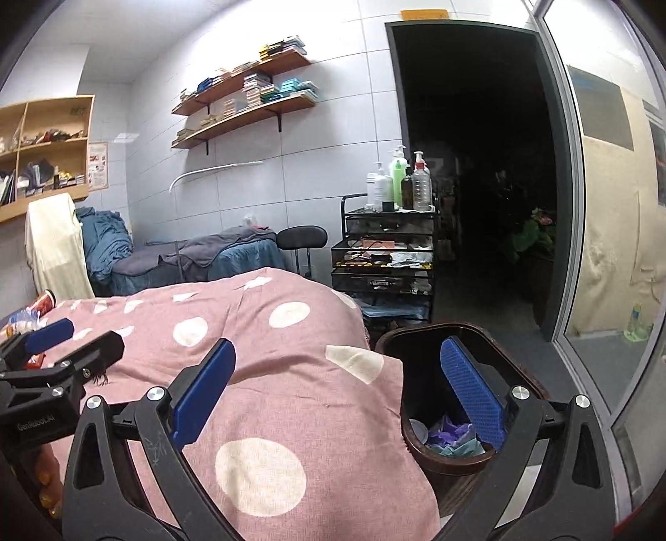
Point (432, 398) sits 49.0 centimetres from the camera.
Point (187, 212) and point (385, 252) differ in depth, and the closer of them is point (385, 252).
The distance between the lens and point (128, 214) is 231.9 centimetres.
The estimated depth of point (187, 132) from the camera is 146.7 centimetres.
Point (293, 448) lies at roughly 16.1 centimetres from the camera.
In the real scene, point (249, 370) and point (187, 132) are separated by 193.9 centimetres, point to point.
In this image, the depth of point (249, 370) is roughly 26.5 centimetres.
